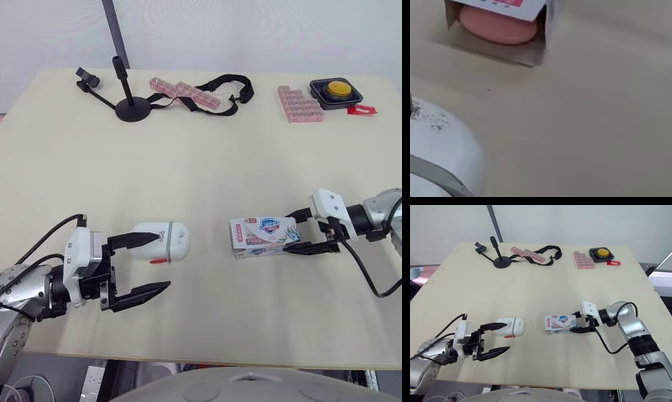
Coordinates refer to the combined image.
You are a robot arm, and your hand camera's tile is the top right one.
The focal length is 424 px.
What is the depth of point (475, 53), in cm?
24.9
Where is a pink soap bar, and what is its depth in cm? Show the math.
Location: (496, 28)
Edge pixels: (459, 20), (535, 35)
Size in the image = √((535 − 459)² + (35 − 20)²) = 77 px
Actual size ≈ 4.5 cm
Depth = focal length × actual size / size in the image = 424 × 4.5 / 77 = 24.8 cm
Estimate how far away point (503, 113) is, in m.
0.21
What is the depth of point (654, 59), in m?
0.27
